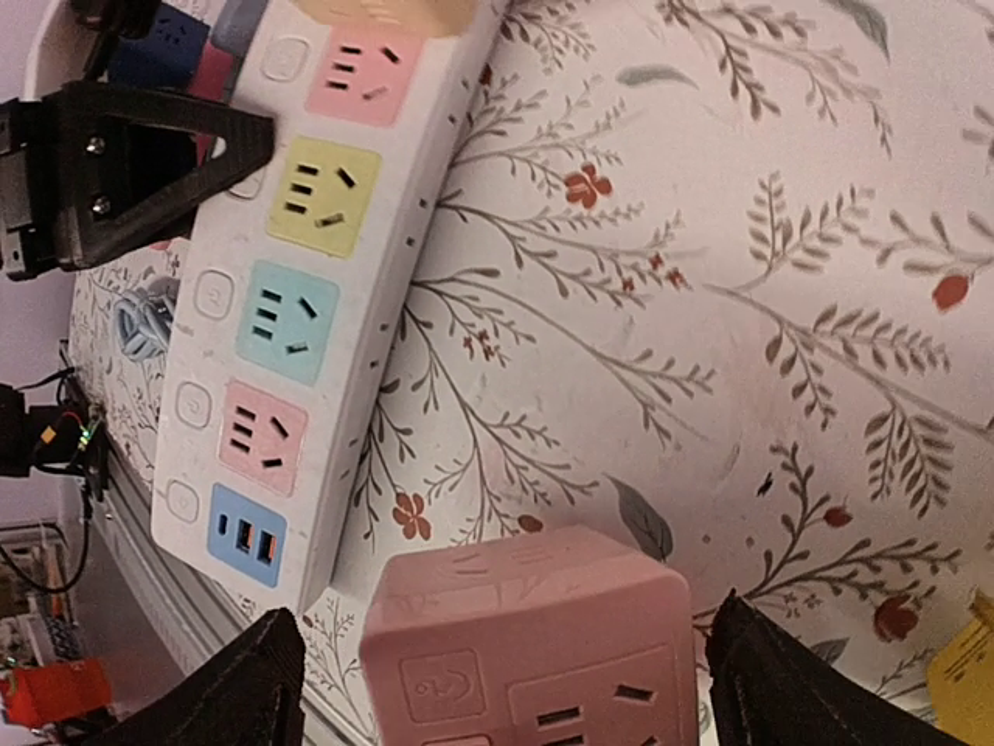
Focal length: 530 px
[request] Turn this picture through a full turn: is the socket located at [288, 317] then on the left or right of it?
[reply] Left
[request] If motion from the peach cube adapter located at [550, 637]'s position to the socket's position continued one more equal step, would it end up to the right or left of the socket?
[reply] Left
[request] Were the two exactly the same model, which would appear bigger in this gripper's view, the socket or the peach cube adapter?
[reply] The peach cube adapter
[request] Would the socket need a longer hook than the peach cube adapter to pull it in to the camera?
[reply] Yes
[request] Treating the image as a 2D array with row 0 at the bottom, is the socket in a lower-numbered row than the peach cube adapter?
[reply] No
